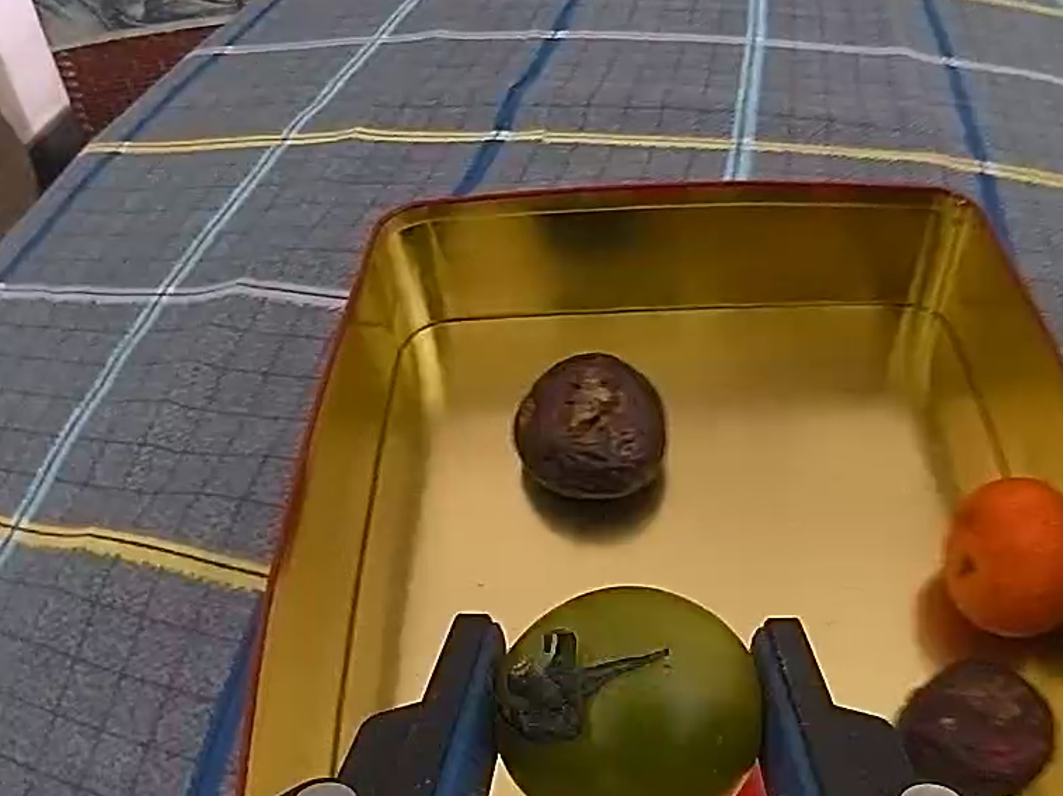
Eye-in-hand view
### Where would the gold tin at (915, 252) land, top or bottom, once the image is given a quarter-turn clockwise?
Bottom.

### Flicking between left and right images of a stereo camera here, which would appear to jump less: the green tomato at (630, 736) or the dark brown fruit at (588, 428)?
The dark brown fruit.

